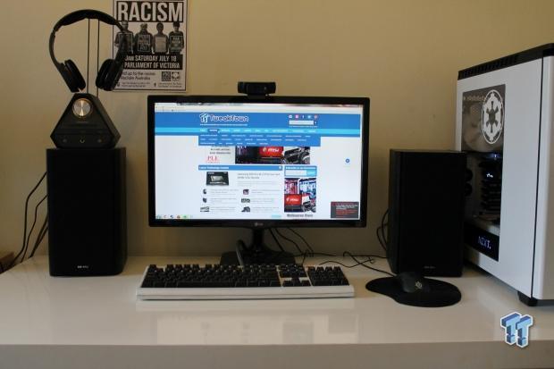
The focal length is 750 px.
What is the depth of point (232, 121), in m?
1.796
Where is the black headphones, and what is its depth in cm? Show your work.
Pixel: (107, 65)
Edge pixels: (77, 11), (102, 88)
Size in the image = sqrt((102 - 77)**2 + (88 - 11)**2) = 81 px
Physical size ~ 19.5 cm
Depth = focal length * physical size / size in the image = 750 * 19.5 / 81 = 180.6 cm
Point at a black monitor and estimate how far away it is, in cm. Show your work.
Pixel: (258, 164)
Edge pixels: (149, 164), (367, 164)
Size in the image = 367 - 149 = 218 px
Physical size ~ 52.4 cm
Depth = focal length * physical size / size in the image = 750 * 52.4 / 218 = 180.3 cm
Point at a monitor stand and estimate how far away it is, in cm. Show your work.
Pixel: (256, 253)
Edge pixels: (223, 253), (293, 255)
Size in the image = sqrt((293 - 223)**2 + (255 - 253)**2) = 70 px
Physical size ~ 17.2 cm
Depth = focal length * physical size / size in the image = 750 * 17.2 / 70 = 184.3 cm
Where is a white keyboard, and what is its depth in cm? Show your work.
Pixel: (242, 282)
Edge pixels: (140, 284), (348, 282)
Size in the image = sqrt((348 - 140)**2 + (284 - 282)**2) = 208 px
Physical size ~ 43.7 cm
Depth = focal length * physical size / size in the image = 750 * 43.7 / 208 = 157.6 cm
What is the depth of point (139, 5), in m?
1.918
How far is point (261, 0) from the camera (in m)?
1.929
